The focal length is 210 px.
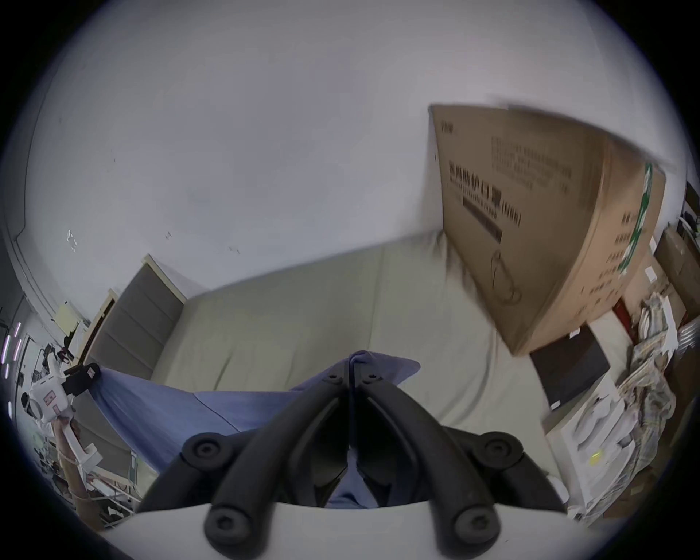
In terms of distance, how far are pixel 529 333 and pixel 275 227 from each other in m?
0.92

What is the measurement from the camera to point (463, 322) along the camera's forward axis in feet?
1.67

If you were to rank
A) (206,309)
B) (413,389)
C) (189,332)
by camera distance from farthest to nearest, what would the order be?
1. (206,309)
2. (189,332)
3. (413,389)

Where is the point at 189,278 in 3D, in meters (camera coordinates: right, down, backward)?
(-0.927, -0.010, -0.967)

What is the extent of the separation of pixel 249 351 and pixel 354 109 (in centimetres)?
88.1

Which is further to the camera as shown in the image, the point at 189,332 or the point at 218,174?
the point at 189,332

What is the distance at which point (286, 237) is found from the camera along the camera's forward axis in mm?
844

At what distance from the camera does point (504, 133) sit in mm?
259

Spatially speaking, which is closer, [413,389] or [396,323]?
[413,389]

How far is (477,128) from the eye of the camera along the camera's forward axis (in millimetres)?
339

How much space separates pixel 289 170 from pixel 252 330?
1.963 feet

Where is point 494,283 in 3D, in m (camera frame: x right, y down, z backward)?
(0.394, 0.007, -0.478)

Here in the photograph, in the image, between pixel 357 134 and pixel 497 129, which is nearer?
pixel 497 129

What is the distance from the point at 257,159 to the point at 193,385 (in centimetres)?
87.2

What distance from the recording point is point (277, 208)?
2.469 feet

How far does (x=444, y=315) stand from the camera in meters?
0.54

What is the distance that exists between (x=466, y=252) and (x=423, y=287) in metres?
0.20

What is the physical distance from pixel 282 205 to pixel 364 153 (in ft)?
1.20

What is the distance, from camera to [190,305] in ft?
3.23

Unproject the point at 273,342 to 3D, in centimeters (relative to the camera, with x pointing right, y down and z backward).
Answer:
(-25.4, 20.6, -63.7)

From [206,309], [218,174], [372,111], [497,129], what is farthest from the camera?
[206,309]

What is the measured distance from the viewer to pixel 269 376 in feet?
1.79

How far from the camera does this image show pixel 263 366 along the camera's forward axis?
1.886 ft
